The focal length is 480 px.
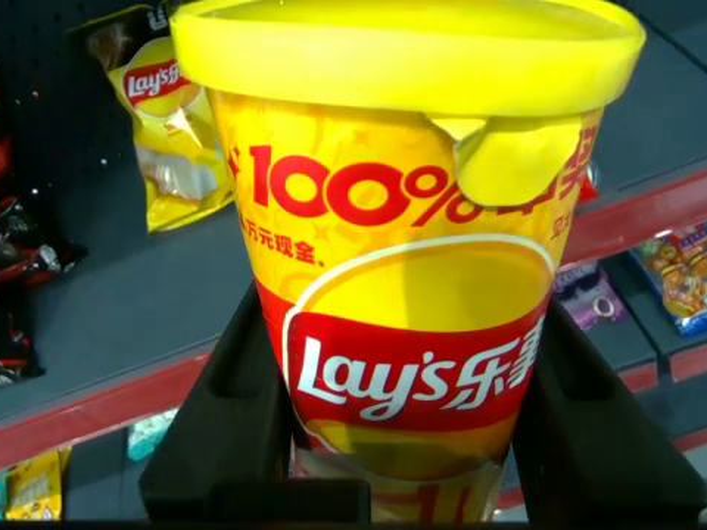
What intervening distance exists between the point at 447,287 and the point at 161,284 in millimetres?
434

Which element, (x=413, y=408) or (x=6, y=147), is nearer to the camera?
(x=413, y=408)

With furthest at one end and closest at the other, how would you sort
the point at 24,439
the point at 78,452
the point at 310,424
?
the point at 78,452 > the point at 24,439 > the point at 310,424

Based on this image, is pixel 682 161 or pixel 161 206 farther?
pixel 161 206

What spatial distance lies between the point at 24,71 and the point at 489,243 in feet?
1.972

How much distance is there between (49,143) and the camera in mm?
565

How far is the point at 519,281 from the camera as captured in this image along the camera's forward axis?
0.066 metres

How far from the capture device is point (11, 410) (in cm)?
42.5

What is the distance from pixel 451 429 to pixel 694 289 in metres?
0.753

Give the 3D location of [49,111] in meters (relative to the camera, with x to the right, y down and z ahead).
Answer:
(-0.340, -0.172, 0.538)

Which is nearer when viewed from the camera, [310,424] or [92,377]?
[310,424]

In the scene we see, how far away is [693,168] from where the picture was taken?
33.9 cm

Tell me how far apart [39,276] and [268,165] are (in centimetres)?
54.0

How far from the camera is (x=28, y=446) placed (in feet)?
1.423

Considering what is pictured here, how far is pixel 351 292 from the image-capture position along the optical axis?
0.067 metres

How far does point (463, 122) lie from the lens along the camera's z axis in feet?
0.172

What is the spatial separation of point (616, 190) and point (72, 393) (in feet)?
1.543

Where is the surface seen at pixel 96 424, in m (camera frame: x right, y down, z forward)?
(-0.226, 0.141, 0.418)

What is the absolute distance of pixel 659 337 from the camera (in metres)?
0.677

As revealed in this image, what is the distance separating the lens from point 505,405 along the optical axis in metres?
0.080

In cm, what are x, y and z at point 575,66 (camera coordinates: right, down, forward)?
(2.4, -2.2, 5.2)

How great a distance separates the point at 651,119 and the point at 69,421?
1.792 ft

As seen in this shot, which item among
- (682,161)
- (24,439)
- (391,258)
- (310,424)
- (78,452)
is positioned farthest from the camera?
(78,452)
